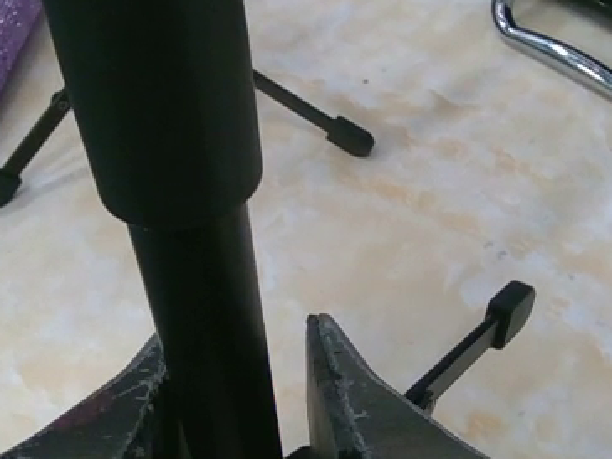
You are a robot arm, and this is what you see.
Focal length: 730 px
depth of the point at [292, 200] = 33.7 cm
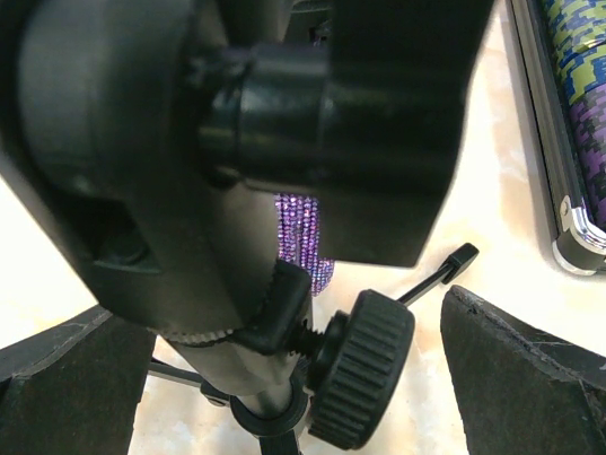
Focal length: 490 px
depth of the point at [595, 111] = 22.4 cm
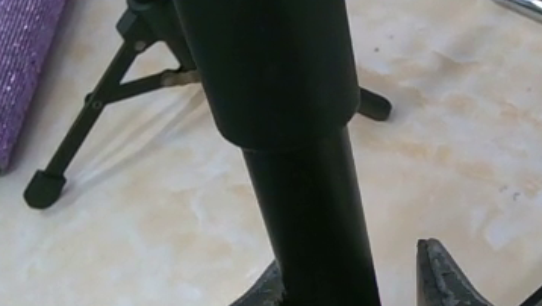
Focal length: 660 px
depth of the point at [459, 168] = 30.6 cm
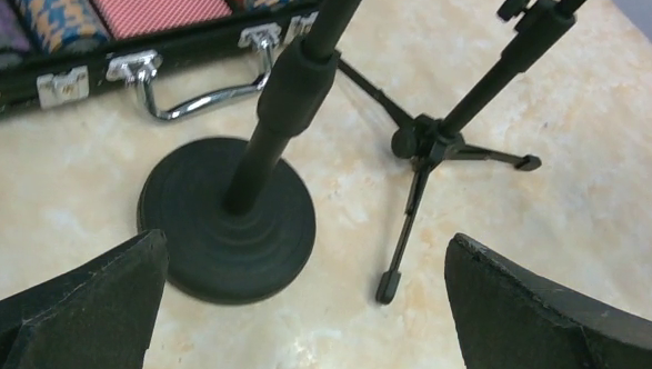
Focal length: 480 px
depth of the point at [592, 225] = 42.7 cm
